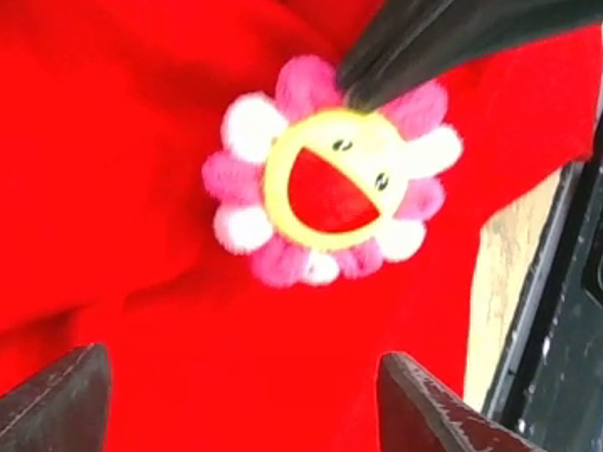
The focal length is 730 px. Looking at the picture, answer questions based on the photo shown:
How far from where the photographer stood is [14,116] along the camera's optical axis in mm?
210

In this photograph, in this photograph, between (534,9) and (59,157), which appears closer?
(534,9)

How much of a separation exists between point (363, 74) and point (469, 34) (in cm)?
2.8

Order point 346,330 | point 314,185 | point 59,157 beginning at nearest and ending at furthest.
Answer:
point 314,185
point 59,157
point 346,330

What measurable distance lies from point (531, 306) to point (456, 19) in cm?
25.2

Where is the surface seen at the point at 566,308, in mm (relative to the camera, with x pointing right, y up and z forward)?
(140, -44, 387)

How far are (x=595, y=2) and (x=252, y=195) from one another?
9.4cm

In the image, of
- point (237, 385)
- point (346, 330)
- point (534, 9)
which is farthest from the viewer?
point (346, 330)

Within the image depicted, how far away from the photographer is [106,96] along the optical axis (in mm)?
221

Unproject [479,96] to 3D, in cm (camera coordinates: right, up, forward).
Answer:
(8.4, 6.1, 34.8)

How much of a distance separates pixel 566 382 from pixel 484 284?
3.11 inches

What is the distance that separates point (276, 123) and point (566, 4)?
7.4 cm

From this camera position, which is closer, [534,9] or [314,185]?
[534,9]

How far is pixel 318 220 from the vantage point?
0.195m

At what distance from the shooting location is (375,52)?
17.1 cm

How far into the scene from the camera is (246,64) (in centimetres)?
21.2

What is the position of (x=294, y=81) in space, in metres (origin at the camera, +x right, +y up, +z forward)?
(-0.002, 0.036, 0.181)

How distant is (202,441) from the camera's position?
0.241 meters

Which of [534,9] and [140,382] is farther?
[140,382]

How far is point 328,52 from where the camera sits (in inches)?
8.56

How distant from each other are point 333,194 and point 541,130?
0.225m

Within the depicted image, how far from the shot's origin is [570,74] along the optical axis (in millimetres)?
400

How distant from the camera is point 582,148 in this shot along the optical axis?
40.6 centimetres
